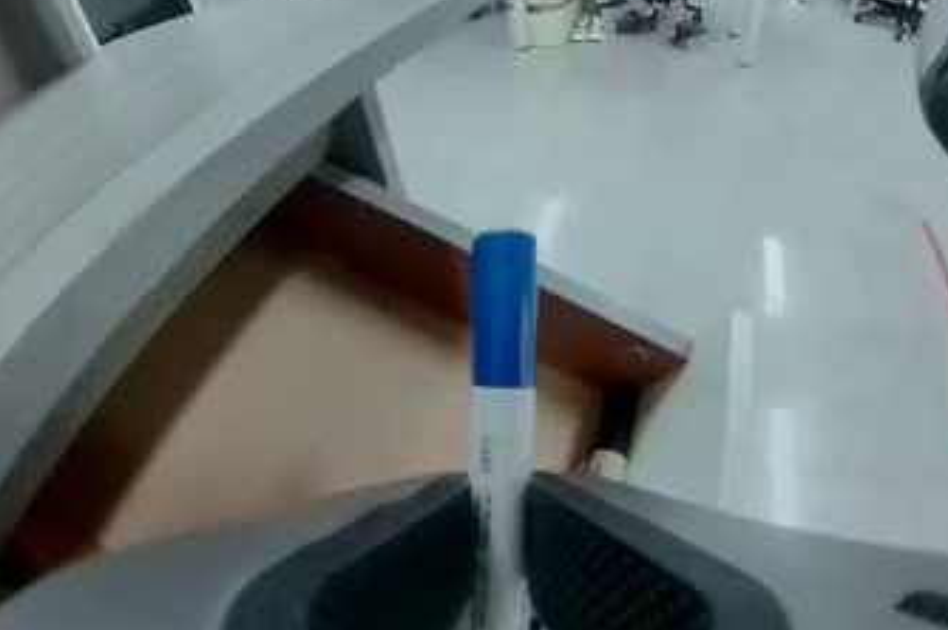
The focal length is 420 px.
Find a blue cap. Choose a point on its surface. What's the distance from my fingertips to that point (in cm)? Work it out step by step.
Where the fingertips would meet: pixel (518, 460), depth: about 11.0 cm
Blue cap: pixel (500, 253), depth: about 10.9 cm
Ahead = object depth - fingertip depth = 10.9 - 11.0 = -0.1 cm
Right of the fingertips: about -0.5 cm
Down from the fingertips: about -5.6 cm
Distance = sqrt(ahead^2 + right^2 + down^2) = sqrt((-0.1)^2 + (-0.5)^2 + (-5.6)^2) = 5.6 cm
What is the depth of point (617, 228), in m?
1.137
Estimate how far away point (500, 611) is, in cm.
10.2
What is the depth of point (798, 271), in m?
0.966
